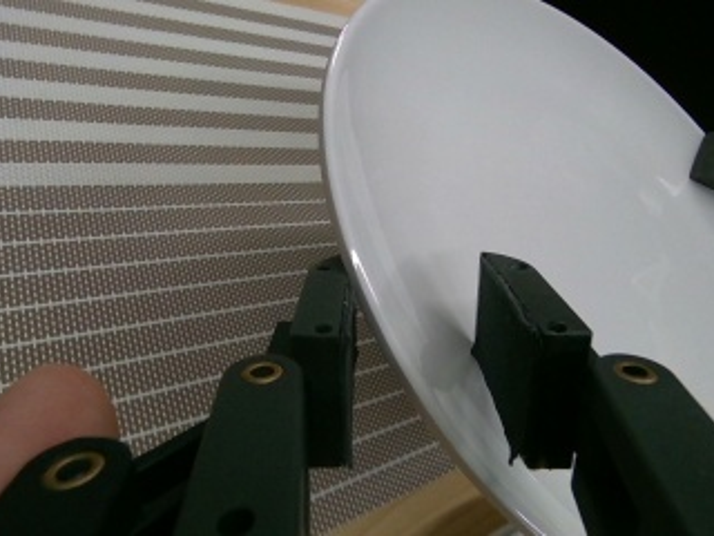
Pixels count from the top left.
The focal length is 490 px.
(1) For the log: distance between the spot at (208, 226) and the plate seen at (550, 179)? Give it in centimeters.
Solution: About 14.2 cm.
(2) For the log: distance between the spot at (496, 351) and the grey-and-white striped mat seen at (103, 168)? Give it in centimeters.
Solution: About 18.3 cm.
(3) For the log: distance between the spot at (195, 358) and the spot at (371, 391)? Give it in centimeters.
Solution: About 7.4 cm.
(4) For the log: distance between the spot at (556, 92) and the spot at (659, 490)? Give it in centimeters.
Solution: About 18.5 cm.
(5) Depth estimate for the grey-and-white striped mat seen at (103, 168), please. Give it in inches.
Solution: Maybe 8.1 in.
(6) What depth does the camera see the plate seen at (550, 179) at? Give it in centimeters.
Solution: Roughly 18.4 cm.
